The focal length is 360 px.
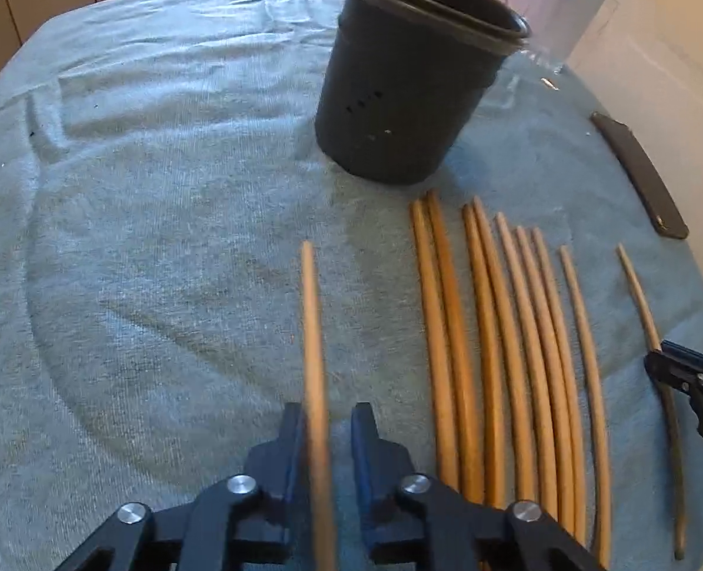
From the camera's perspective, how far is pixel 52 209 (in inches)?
5.34

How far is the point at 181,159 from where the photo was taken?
0.164 meters

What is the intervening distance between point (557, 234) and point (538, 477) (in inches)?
5.72

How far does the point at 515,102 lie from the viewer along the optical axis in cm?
27.0

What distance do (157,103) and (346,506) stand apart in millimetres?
237

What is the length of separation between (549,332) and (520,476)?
0.072 m

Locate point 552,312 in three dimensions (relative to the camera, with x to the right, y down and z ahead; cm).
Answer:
(10.7, 1.2, 17.1)

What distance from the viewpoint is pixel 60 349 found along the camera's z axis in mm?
111

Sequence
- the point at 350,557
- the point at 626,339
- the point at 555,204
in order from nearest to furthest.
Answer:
the point at 350,557, the point at 626,339, the point at 555,204

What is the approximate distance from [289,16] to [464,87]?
234mm

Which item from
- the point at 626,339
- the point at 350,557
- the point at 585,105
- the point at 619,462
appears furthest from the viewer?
the point at 585,105

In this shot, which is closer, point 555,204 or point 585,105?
point 555,204

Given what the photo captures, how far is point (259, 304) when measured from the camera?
0.140 metres

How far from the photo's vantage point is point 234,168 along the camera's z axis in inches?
6.58

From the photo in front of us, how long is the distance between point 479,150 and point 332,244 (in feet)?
0.435

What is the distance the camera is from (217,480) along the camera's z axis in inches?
4.21

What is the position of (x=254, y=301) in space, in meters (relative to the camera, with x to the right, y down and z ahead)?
(-0.038, 0.006, 0.140)

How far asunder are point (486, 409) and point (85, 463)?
0.533ft

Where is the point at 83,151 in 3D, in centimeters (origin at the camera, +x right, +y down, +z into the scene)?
(-15.0, -8.2, 15.5)

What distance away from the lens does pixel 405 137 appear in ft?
0.508

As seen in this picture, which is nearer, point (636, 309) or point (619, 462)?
point (619, 462)

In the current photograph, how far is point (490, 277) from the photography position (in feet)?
0.558

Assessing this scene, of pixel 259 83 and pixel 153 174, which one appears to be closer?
pixel 153 174
